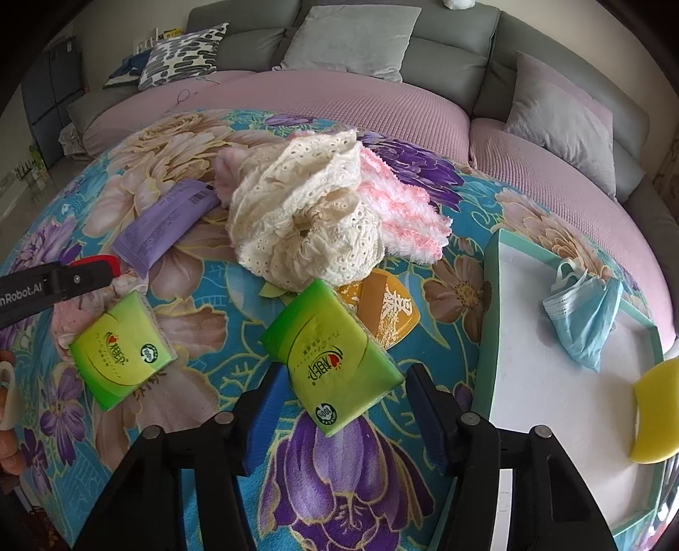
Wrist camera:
Operator: How far is the orange packet @ (384, 314) from where the picture was taken (centimeters)?
Robot: 14.2 centimeters
Operator: What's the z-distance of the point at (142, 208) from the camera (centimeters)?
Robot: 19.4 centimeters
Operator: Roughly how far is the orange packet @ (384, 314) from the point at (267, 493) in the actual scene (centimeters)?
Robot: 11.7 centimeters
Operator: in the picture how much farther away the white tray @ (552, 382) is than the point at (128, 393)
(Unit: centimeters)
Robot: 3.4 centimeters
Operator: Which one is deeper in the image, the point at (267, 493) or the point at (238, 162)?
Robot: the point at (238, 162)
Operator: Let me know the depth of the point at (401, 410). (Unit: centimeters)
Robot: 13.2 centimeters
Operator: What is the distance between the white tray @ (552, 382) and the point at (264, 163), measured point to point (centimeters)?
Robot: 23.0 centimeters
Operator: If you stretched a string from the point at (142, 208) straight to the point at (128, 393), how long would it be (centimeters)?
Robot: 18.8 centimeters
